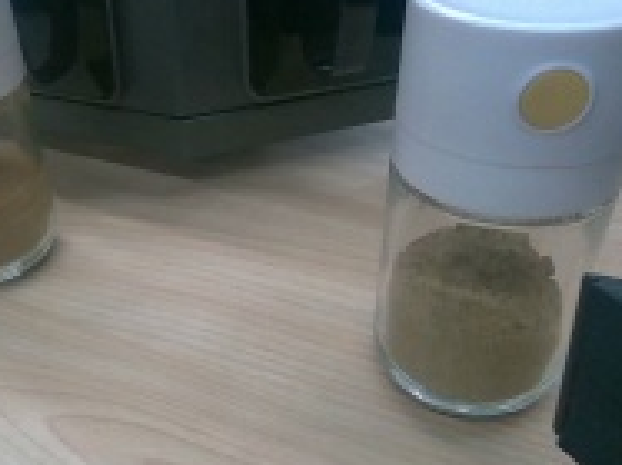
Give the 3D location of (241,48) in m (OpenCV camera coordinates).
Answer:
(-0.032, -0.083, 0.329)

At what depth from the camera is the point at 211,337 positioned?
28.5 cm

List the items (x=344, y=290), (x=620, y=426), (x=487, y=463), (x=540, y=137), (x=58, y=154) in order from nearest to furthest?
(x=620, y=426) < (x=540, y=137) < (x=487, y=463) < (x=344, y=290) < (x=58, y=154)

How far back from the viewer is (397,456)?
0.795ft

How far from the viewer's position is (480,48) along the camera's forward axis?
0.595 feet

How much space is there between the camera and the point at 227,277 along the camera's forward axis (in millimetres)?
316

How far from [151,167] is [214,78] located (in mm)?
84

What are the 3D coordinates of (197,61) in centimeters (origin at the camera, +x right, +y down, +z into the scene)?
(-5.2, -7.7, 32.6)

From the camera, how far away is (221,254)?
13.00 inches

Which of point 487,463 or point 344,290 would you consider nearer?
point 487,463

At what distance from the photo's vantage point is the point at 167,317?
29.3 cm

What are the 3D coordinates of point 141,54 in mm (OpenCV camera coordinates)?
(-79, -83, 331)

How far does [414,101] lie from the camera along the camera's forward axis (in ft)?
0.66

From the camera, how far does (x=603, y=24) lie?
177mm

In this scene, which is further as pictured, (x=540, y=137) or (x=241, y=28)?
(x=241, y=28)

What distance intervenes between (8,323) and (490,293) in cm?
18.9

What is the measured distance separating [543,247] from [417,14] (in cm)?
7.2

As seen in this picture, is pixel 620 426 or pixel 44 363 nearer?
pixel 620 426

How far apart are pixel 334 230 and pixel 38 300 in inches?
5.49

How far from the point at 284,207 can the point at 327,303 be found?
2.98 inches

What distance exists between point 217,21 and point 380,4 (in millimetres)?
77

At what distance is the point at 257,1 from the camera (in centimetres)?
32.4

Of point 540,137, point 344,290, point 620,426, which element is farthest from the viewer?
point 344,290
